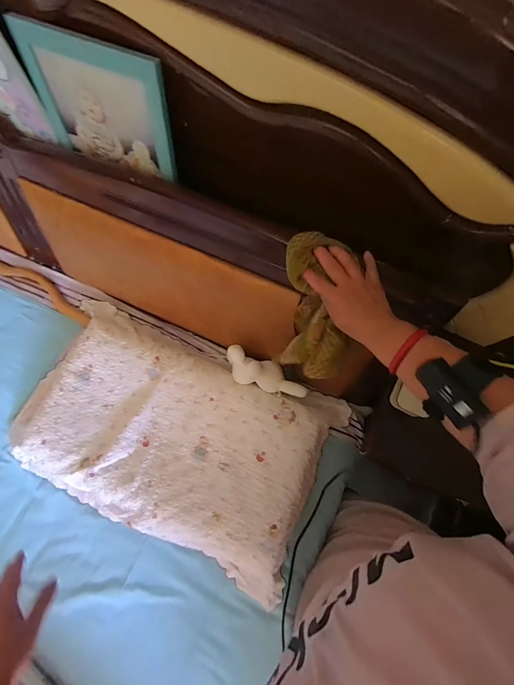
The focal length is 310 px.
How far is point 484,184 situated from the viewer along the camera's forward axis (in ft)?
1.197

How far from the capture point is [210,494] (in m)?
0.596

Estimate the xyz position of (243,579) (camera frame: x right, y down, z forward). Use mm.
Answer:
(-26, 467, 603)

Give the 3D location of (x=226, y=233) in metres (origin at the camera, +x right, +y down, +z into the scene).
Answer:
(-0.052, -0.188, 0.528)

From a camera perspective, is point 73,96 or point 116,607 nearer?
point 73,96

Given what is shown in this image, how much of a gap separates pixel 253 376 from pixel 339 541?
38.5 cm

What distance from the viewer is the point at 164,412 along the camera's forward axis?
2.146 ft

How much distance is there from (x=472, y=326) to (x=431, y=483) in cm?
32.1

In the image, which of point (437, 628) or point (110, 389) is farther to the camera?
point (110, 389)

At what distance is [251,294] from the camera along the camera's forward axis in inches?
22.63

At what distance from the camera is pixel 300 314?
52.5cm

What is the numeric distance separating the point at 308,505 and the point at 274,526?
0.413 feet

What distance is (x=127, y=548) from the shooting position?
63.8cm

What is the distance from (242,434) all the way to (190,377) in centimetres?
16.5

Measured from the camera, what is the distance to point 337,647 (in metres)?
0.233

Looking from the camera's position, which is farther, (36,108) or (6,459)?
(6,459)

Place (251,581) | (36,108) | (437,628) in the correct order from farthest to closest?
1. (251,581)
2. (36,108)
3. (437,628)

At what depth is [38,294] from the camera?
794mm

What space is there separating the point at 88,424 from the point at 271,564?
0.457 meters

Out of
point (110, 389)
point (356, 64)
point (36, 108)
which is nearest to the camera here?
point (356, 64)

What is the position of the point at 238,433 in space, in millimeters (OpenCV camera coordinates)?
(-39, 186, 628)

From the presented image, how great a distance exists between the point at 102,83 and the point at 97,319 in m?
0.450

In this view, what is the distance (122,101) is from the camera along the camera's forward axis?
452 mm
